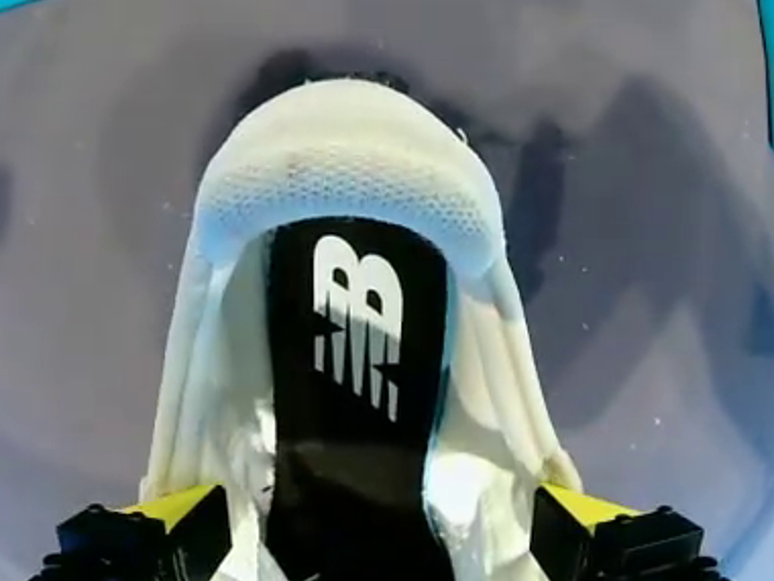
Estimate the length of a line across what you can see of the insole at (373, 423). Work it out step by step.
True span ≈ 5.4 cm
Edges: (276, 425), (435, 422)
Span in pixels = √((435 - 276)² + (425 - 422)²) = 159 px
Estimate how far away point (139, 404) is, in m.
0.167
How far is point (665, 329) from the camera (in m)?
0.196
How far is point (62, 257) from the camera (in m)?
0.144
